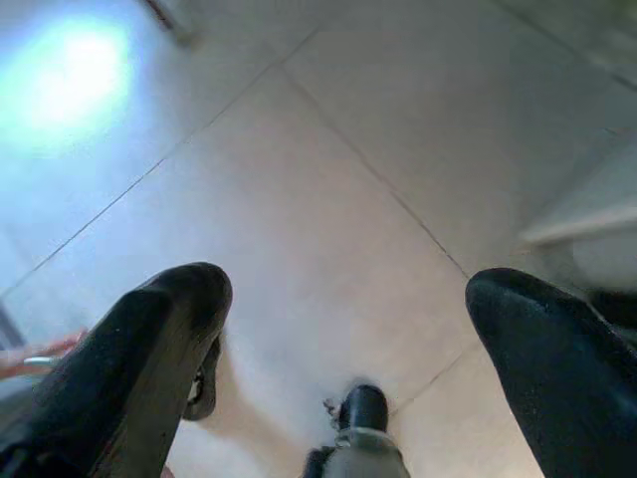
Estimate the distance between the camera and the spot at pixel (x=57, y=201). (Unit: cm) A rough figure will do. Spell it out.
Seventy-six centimetres
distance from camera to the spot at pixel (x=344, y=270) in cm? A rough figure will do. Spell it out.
Sixty-nine centimetres
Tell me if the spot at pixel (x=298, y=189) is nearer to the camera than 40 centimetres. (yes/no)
No
